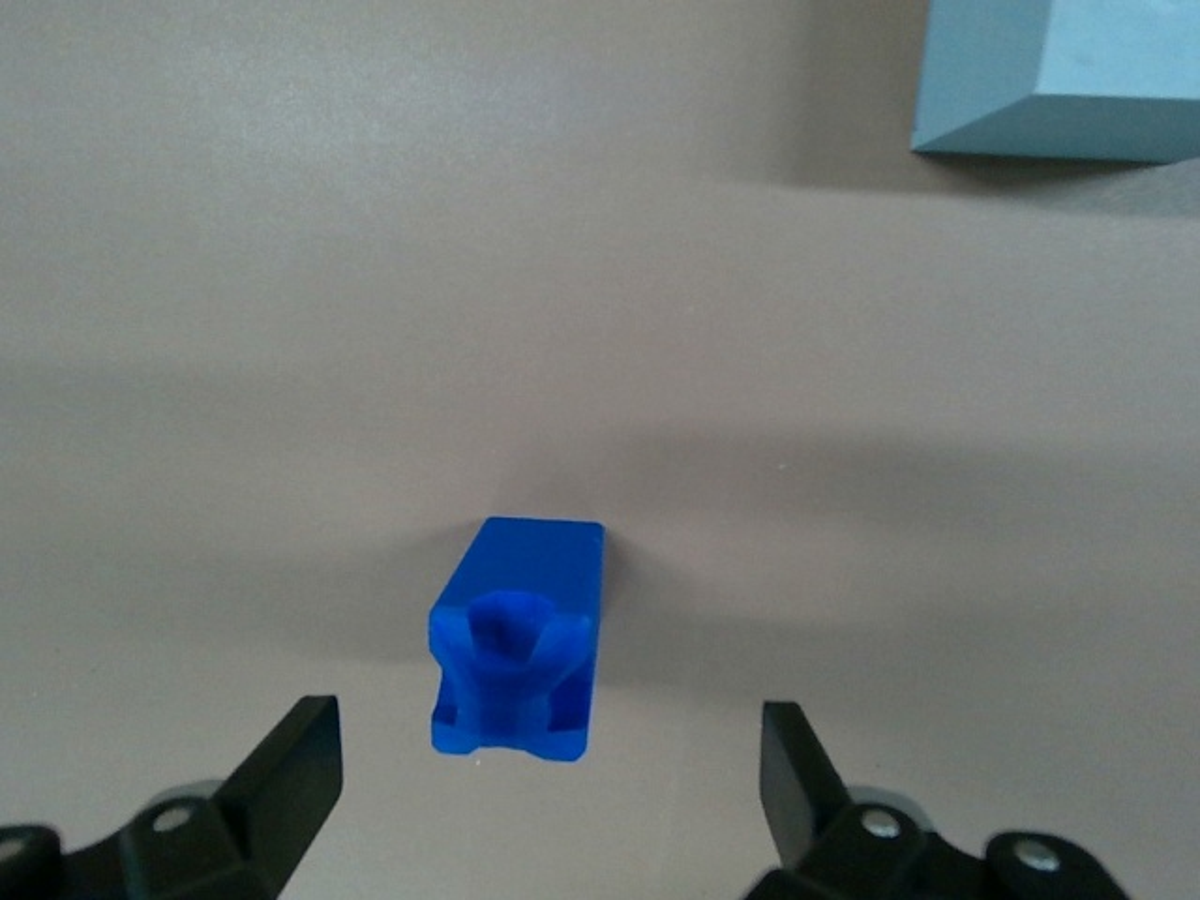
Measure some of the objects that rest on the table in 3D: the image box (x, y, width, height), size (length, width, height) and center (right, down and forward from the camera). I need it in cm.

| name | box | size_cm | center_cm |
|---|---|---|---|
| blue plastic block | [429, 518, 175, 243] | [4.4, 4.4, 8.8] | [-2.3, 5.4, 23.3] |

